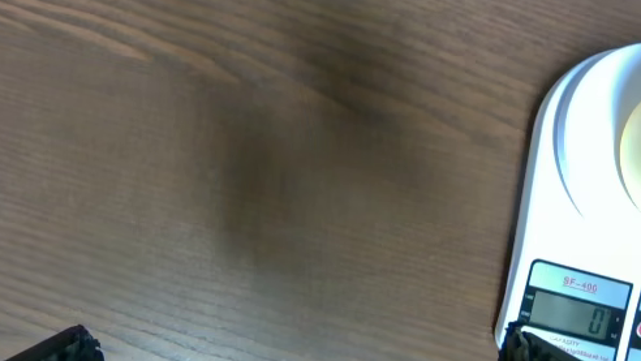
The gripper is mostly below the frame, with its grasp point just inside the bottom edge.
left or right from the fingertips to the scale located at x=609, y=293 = right
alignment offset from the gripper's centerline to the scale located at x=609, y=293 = 19.0cm to the right / 9.0cm down
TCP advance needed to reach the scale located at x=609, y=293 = 13.9cm
